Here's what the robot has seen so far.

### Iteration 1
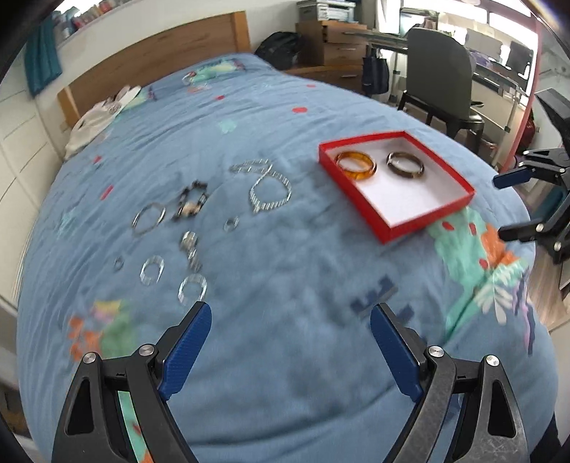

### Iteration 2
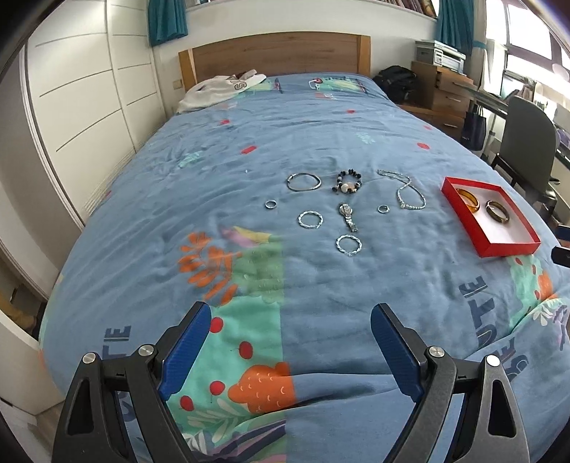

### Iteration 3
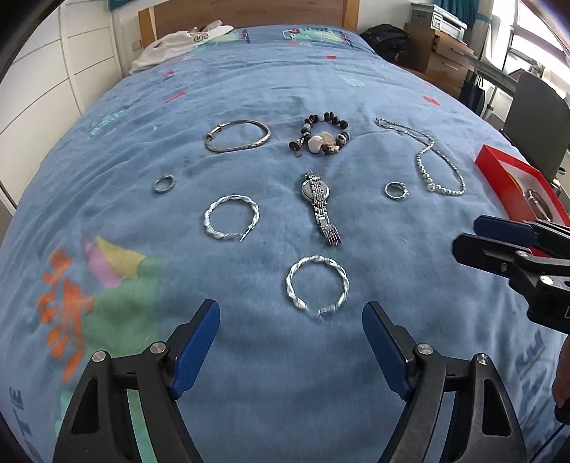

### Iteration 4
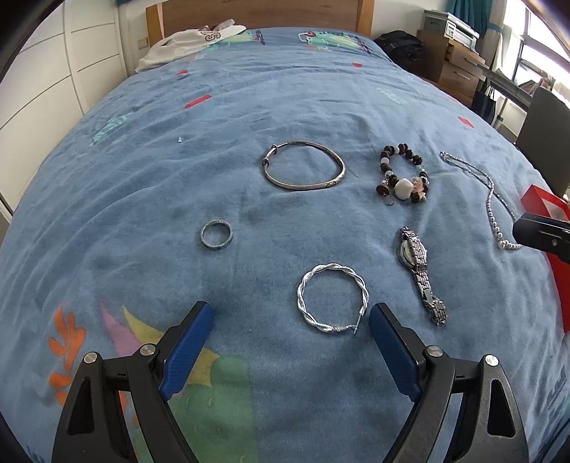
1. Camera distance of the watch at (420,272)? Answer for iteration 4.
~12.5 cm
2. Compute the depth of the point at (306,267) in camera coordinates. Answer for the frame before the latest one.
~13.7 cm
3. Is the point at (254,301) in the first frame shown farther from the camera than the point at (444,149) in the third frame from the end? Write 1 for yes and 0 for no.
0
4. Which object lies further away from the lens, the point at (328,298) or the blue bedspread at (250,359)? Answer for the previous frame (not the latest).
The point at (328,298)
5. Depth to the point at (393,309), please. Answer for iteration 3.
~11.7 cm
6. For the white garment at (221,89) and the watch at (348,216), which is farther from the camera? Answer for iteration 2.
The white garment
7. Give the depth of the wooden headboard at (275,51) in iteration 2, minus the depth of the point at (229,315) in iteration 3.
121.2 cm
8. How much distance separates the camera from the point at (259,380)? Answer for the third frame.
~9.7 cm
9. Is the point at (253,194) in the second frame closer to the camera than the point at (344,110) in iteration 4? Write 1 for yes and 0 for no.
0
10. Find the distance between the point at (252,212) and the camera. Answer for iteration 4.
~14.7 cm
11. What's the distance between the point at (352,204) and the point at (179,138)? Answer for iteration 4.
~19.0 cm
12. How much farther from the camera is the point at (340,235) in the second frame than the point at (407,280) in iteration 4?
21.9 cm
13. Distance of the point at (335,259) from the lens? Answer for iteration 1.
~25.7 cm
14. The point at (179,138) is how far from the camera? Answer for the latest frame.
~20.7 cm
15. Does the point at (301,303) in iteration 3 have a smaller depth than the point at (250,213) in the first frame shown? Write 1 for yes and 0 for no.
1
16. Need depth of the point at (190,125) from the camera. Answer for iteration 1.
~56.9 cm
